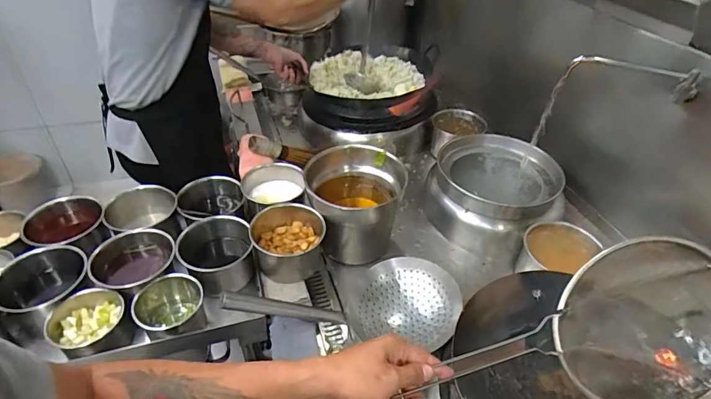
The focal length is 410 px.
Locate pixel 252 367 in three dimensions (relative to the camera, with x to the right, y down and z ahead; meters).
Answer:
(-0.104, 0.170, 0.417)

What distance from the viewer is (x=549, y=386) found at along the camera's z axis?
681 mm

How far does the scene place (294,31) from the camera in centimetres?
142.5

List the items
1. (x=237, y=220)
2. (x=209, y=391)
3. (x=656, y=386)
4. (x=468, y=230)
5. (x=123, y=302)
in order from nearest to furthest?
(x=209, y=391), (x=656, y=386), (x=123, y=302), (x=237, y=220), (x=468, y=230)

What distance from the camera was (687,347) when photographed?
0.564 metres

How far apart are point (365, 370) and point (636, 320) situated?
1.350ft

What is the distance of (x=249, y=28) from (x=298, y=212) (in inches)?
44.25

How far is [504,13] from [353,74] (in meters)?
0.557

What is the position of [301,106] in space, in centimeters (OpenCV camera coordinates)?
(-18.9, -32.9, 145.1)

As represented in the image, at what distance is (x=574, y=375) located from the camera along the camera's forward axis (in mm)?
543

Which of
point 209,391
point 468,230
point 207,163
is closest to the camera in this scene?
point 209,391

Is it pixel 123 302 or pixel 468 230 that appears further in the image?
pixel 468 230

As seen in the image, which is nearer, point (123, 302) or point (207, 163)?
point (123, 302)

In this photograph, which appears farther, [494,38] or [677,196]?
[494,38]

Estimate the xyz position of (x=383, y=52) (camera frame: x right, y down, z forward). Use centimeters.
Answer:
(9.5, -49.4, 138.5)

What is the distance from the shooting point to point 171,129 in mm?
1218

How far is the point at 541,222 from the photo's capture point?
98.3 cm

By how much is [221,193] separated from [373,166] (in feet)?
1.339

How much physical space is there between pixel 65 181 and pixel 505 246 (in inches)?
96.41

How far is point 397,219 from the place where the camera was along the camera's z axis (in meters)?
1.139

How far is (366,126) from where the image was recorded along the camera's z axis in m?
1.281

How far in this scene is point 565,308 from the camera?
0.541 meters

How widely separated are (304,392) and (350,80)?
3.678ft
